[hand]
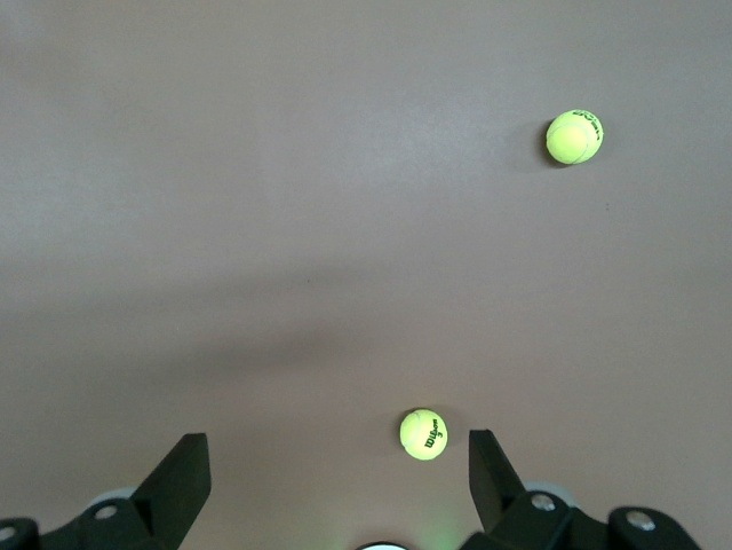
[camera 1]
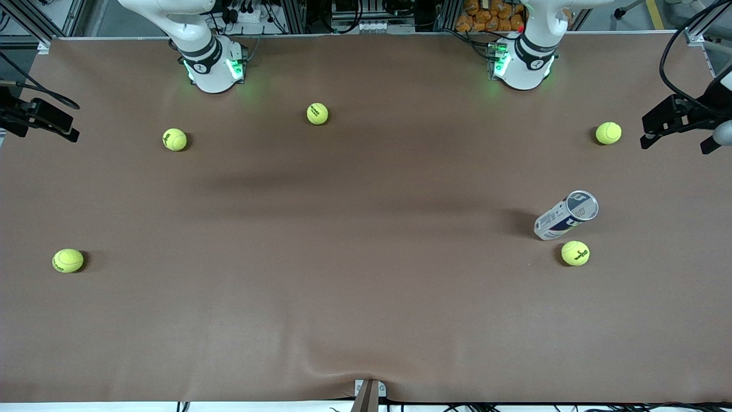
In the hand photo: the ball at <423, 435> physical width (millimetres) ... 68
